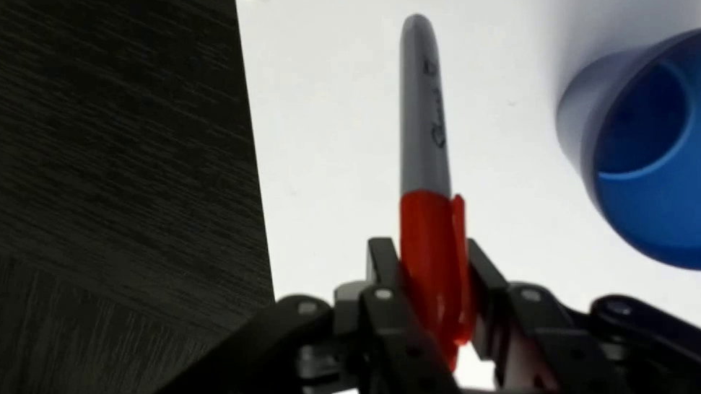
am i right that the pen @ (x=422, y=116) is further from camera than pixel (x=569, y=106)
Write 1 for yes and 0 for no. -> 0
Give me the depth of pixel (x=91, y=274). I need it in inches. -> It's 39.6 inches away.
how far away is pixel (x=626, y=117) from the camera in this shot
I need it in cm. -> 23.2 centimeters, roughly.
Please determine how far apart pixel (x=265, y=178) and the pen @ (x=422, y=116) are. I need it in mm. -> About 117 millimeters.
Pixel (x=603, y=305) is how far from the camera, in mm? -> I'd say 123 millimeters.
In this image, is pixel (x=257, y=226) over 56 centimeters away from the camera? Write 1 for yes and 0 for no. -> 1
